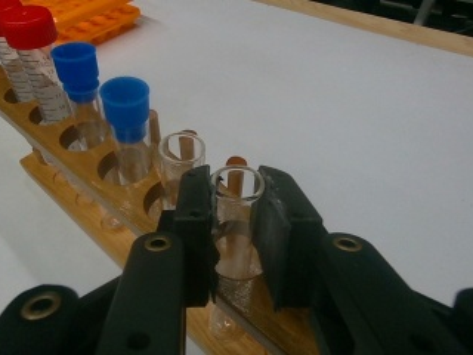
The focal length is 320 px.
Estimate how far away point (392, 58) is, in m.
0.339
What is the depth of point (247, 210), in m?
0.087
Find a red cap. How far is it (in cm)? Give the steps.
Position in the image: (27, 22)
Opposite edges: (5, 35), (52, 19)
Apparent size = √((52 - 5)² + (35 - 19)²) = 50 px
Actual size ≈ 2.0 cm
Depth = focal length · actual size / apparent size = 320 · 2.0 / 50 = 12.8 cm
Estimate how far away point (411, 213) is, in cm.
21.2
